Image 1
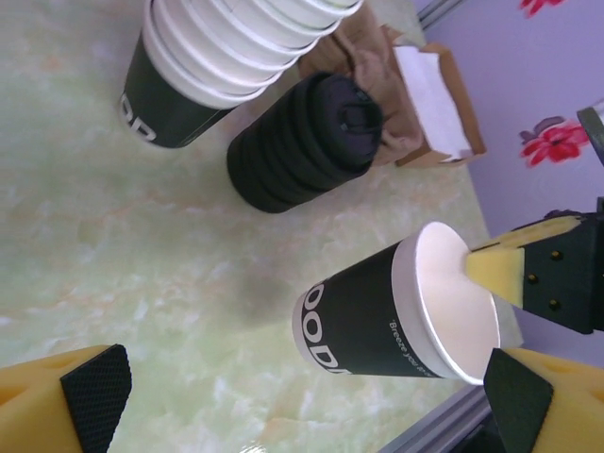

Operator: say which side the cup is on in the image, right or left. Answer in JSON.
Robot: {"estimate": "right"}
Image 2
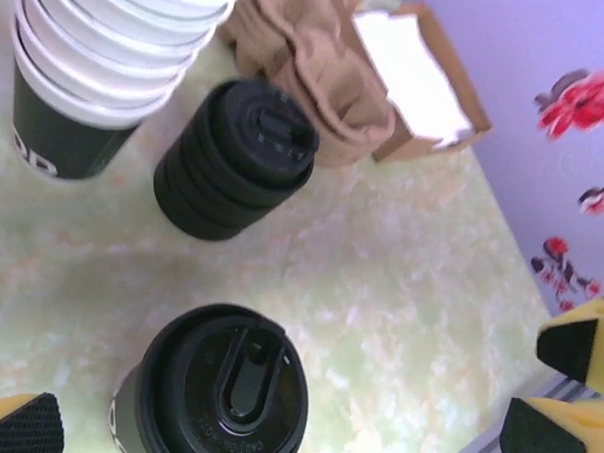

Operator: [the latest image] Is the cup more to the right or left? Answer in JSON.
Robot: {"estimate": "left"}
